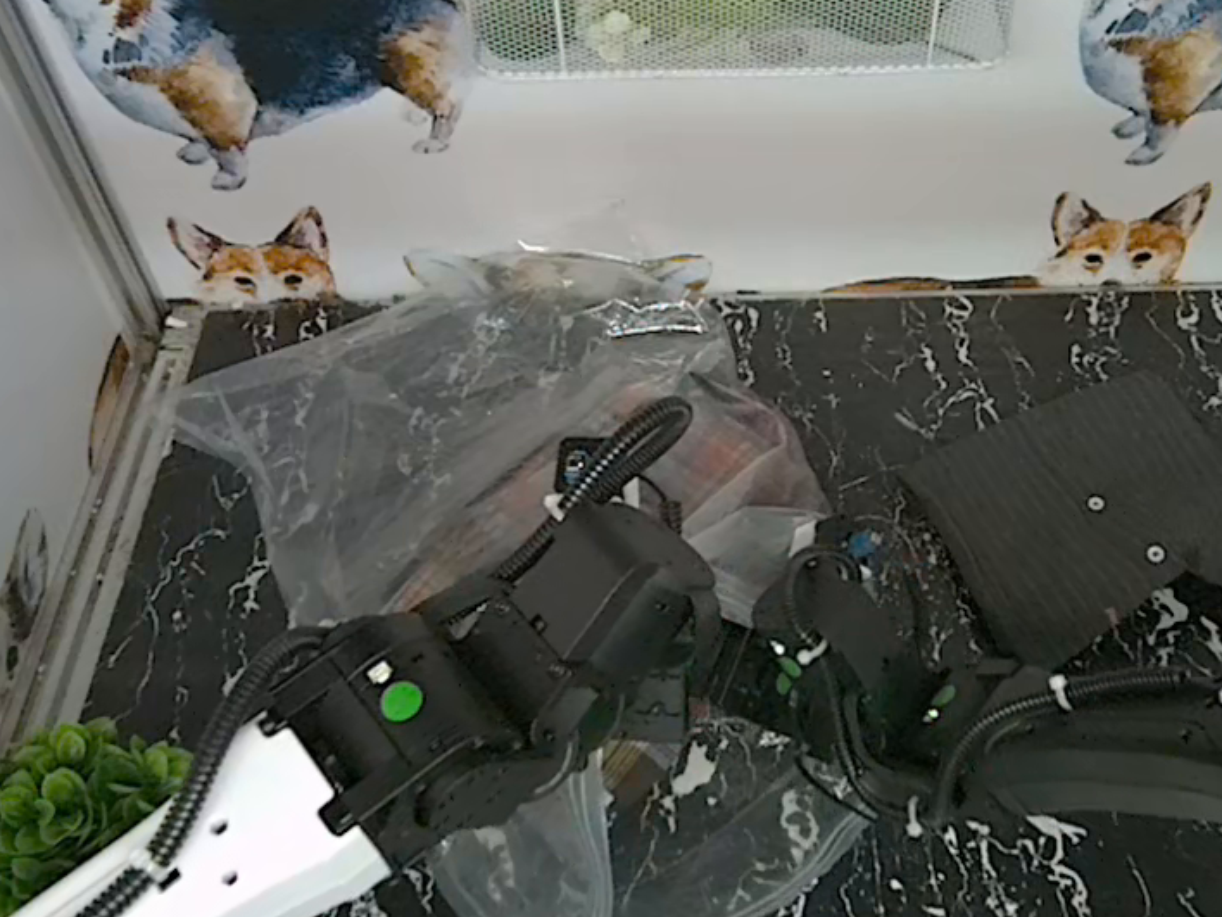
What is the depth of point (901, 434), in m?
1.144
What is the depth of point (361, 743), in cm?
46.1
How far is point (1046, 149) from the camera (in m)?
1.162
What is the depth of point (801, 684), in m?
0.720
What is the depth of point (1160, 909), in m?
0.874
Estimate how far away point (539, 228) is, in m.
1.226
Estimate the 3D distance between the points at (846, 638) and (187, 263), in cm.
83.3
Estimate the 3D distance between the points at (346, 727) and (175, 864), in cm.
7.0
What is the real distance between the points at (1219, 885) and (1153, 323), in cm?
53.6
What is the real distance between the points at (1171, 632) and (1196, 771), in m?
0.496
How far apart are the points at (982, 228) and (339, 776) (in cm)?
92.9
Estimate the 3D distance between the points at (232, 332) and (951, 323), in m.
0.688
